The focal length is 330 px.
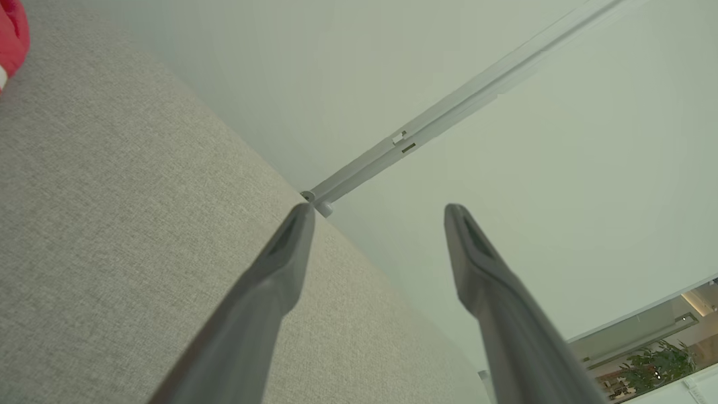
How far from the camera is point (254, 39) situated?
23.73 inches

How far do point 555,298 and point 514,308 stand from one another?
46.71 inches

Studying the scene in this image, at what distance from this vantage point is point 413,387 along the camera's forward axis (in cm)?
42.3

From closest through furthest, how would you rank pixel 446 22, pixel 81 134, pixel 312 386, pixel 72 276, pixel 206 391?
pixel 206 391, pixel 72 276, pixel 81 134, pixel 312 386, pixel 446 22

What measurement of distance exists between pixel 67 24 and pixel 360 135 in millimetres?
510

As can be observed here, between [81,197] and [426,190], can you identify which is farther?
[426,190]

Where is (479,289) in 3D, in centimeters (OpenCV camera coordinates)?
(2.9, 2.1, 7.8)

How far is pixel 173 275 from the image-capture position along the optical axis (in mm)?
229

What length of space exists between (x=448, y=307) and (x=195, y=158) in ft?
3.092

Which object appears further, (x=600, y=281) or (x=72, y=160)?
(x=600, y=281)

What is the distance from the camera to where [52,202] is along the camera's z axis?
18.9 cm

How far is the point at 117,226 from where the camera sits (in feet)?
0.703

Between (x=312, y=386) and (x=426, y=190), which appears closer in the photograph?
(x=312, y=386)

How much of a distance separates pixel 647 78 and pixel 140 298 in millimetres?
952

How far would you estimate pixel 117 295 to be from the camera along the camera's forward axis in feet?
0.636

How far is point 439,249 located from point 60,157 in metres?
0.838

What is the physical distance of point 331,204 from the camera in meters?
0.824

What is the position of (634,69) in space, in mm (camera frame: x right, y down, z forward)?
(587, -283, 661)

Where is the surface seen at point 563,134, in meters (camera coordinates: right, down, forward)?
(0.472, -0.156, 0.738)

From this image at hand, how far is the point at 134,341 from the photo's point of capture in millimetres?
189

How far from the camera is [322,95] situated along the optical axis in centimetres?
66.6

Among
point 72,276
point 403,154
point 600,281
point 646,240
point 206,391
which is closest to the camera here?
point 206,391

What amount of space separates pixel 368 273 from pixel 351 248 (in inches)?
1.84
